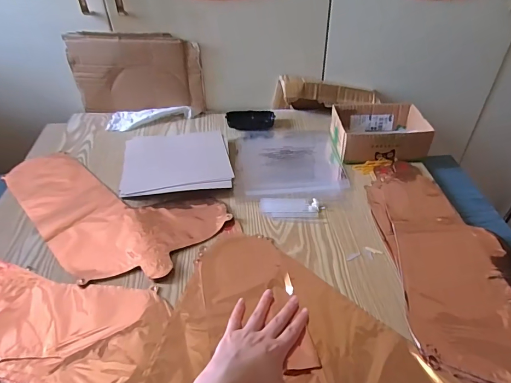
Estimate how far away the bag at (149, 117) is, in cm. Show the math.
Edges: (107, 123), (193, 115)
Real size ≈ 19.8 cm
Apparent size = √((193 − 107)² + (123 − 115)²) = 86 px
Focal length ≈ 360 px
Distance from the camera = focal length × real size ÷ apparent size = 360 × 19.8 ÷ 86 = 82.9 cm
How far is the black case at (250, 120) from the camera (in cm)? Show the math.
Edges: (226, 119), (274, 119)
Real size ≈ 11.5 cm
Apparent size = 274 − 226 = 48 px
Distance from the camera = focal length × real size ÷ apparent size = 360 × 11.5 ÷ 48 = 86.2 cm
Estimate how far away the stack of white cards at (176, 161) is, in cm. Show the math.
Edges: (122, 168), (229, 158)
Real size ≈ 20.7 cm
Apparent size = √((229 − 122)² + (168 − 158)²) = 107 px
Distance from the camera = focal length × real size ÷ apparent size = 360 × 20.7 ÷ 107 = 69.6 cm
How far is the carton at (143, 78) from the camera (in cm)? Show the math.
Edges: (70, 69), (202, 71)
Real size ≈ 29.5 cm
Apparent size = √((202 − 70)² + (71 − 69)²) = 132 px
Distance from the camera = focal length × real size ÷ apparent size = 360 × 29.5 ÷ 132 = 80.5 cm
